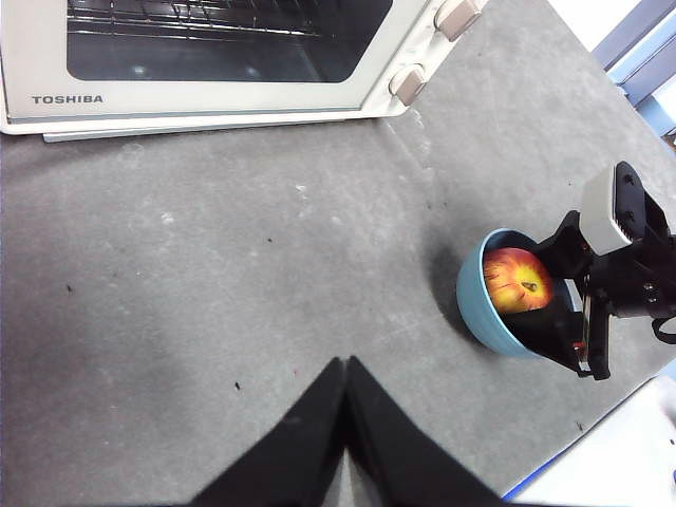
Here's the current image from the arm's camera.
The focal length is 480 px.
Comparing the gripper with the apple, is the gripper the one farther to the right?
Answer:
No
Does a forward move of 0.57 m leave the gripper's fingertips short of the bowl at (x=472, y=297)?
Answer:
No
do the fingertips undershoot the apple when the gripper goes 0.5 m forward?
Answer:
No
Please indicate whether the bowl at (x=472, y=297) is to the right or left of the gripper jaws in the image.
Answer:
Right
